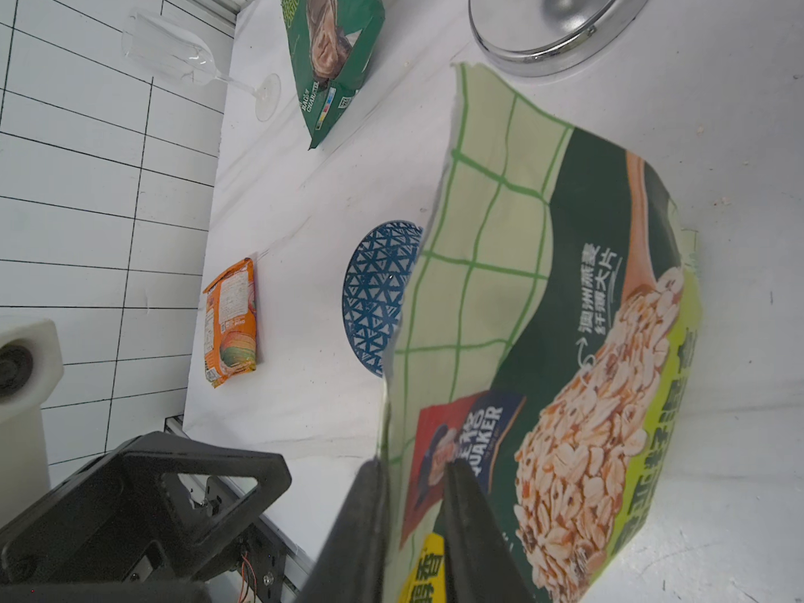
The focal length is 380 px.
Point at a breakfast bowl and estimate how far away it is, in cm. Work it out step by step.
Position in the image: (382, 292)
Edges: (355, 355), (393, 221)
Span in the image = √((393 − 355)² + (355 − 221)²) = 139 px
True span ≈ 10.8 cm
Depth = focal length × true span / span in the image = 380 × 10.8 / 139 = 29.5 cm
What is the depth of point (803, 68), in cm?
20.8
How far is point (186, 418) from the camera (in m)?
0.649
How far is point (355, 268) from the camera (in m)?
0.324
